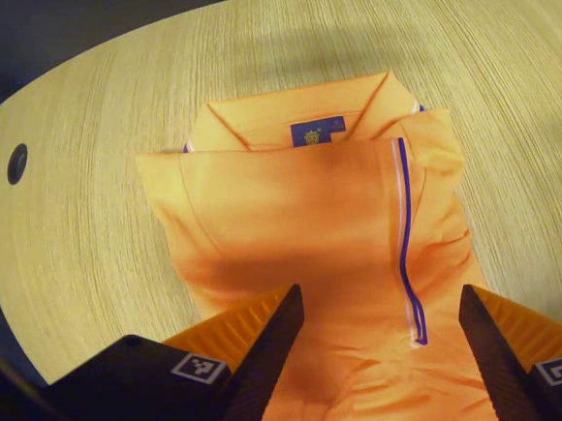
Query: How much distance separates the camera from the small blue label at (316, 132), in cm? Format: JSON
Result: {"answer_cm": 22.5}
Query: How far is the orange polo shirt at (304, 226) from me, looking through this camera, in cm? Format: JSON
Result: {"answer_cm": 19.8}
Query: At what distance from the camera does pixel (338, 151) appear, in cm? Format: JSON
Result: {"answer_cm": 19.7}
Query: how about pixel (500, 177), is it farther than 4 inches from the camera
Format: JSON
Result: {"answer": true}
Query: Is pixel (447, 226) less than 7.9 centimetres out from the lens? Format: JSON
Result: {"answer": false}
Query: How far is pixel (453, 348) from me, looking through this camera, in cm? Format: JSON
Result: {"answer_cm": 16.9}
